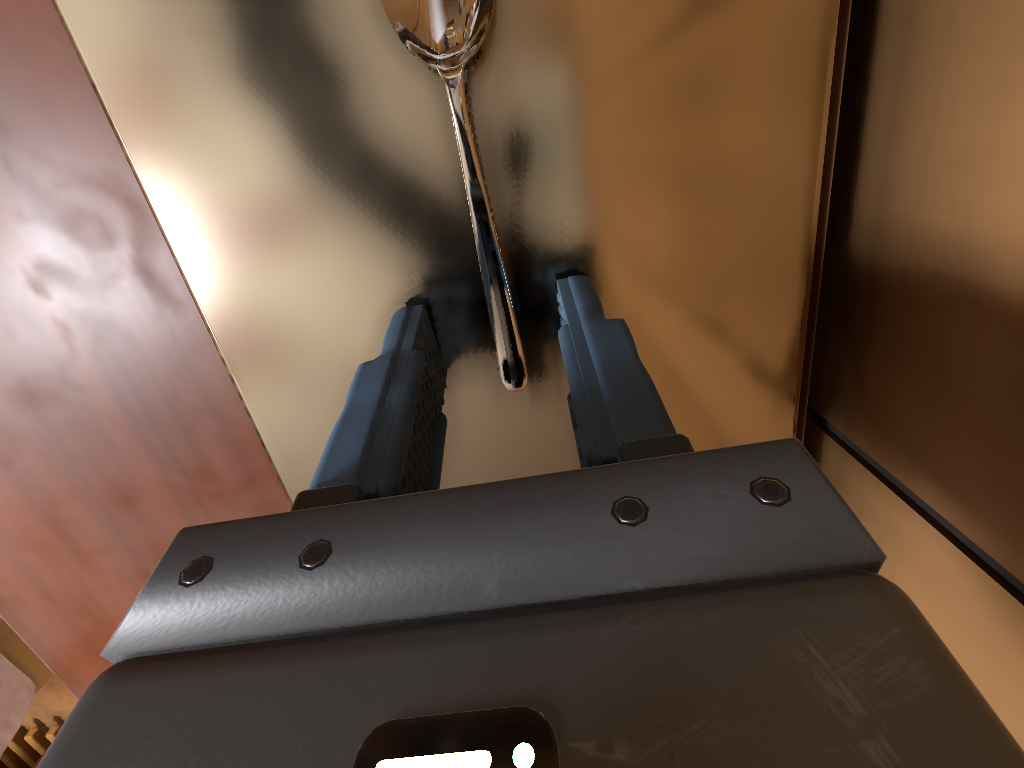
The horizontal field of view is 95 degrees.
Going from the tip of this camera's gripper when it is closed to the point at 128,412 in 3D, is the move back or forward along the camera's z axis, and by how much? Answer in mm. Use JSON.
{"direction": "forward", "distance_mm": 32}

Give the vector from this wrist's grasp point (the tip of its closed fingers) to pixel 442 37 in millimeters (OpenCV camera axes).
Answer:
(-13, -70, -35)

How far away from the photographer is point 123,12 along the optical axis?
0.120 metres

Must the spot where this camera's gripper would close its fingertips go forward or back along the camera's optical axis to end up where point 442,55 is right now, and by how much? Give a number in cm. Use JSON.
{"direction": "back", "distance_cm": 3.5}

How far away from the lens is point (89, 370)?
176 millimetres

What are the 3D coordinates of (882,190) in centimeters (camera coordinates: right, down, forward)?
(11.6, -6.1, 14.6)

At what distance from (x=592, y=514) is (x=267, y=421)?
0.489 feet

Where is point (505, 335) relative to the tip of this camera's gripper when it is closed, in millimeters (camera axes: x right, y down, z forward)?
(2, 2, 1)

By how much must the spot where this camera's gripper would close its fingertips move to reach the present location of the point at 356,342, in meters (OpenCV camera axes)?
(-0.048, 0.004, 0.005)

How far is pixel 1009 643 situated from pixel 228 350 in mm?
248

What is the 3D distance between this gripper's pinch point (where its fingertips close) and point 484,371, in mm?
17

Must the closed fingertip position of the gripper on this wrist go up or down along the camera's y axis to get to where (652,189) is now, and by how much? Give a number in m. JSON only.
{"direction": "up", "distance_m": 0.039}

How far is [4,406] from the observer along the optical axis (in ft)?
0.601

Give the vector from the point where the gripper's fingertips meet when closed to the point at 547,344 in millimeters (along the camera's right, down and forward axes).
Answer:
(17, 5, 5)

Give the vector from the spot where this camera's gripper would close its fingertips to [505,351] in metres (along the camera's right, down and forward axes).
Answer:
(0.002, 0.007, 0.004)

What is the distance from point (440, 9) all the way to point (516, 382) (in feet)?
0.344

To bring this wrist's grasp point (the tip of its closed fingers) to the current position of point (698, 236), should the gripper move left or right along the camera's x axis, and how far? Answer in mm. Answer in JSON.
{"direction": "right", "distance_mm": 61}

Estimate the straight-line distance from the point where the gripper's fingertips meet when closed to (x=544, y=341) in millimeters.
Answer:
17

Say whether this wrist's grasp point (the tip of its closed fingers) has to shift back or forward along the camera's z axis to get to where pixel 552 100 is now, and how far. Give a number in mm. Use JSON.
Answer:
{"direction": "back", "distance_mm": 25}

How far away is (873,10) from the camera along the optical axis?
0.456ft
